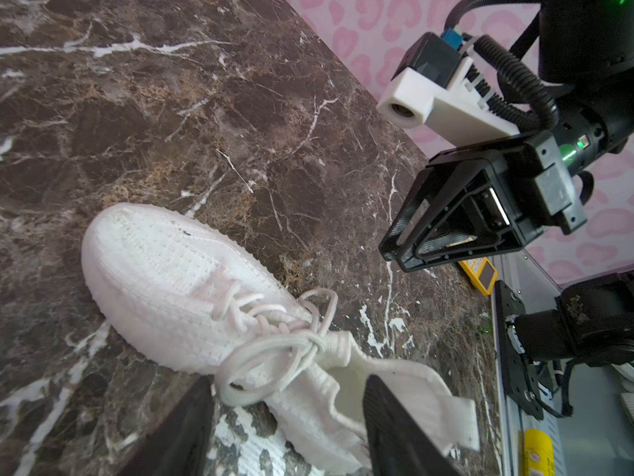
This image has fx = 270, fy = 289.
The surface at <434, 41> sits 182 mm from the camera.
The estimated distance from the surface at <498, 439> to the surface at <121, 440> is 399 mm.
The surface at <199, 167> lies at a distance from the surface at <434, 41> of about 203 mm.
